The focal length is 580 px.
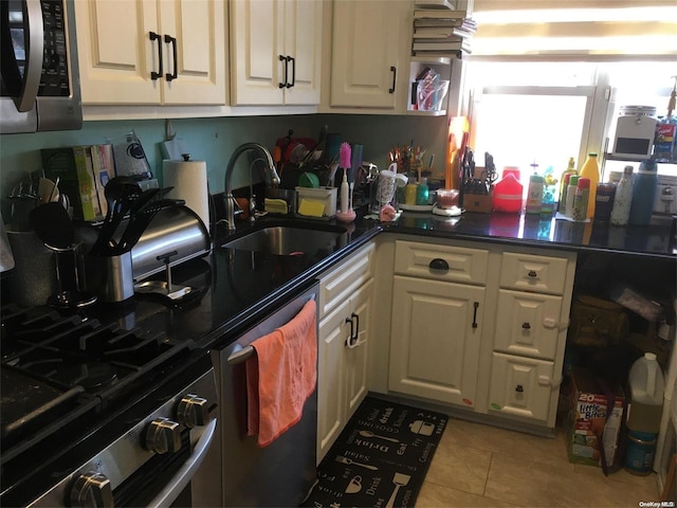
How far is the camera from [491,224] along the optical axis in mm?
2561

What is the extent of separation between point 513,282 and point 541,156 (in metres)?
0.87

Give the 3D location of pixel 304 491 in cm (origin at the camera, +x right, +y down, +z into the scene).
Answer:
(-12, 82, 199)

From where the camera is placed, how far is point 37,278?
137cm

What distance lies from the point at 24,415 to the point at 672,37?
2.84 metres

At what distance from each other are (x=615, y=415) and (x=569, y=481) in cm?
32

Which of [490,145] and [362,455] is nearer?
[362,455]

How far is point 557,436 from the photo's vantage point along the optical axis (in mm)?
2533

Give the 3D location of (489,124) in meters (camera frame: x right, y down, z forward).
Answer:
(0.78, -0.67, 2.99)

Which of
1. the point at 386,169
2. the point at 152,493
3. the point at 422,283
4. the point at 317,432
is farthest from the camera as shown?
the point at 386,169

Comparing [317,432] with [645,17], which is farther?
[645,17]

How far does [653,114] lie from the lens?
2602 mm

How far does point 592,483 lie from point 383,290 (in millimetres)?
1122

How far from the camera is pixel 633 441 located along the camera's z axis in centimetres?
227

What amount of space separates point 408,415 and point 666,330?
1.13m

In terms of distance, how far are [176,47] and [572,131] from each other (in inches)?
79.4

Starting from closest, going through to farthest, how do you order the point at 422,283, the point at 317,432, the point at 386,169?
the point at 317,432, the point at 422,283, the point at 386,169

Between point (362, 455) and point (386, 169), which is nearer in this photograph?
point (362, 455)

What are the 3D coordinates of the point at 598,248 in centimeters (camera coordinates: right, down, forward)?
(100, -2, 221)

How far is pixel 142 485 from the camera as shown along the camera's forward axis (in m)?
1.07

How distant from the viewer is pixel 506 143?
2.97 metres

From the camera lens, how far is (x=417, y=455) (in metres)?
2.35

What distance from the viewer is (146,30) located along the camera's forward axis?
1.52 meters
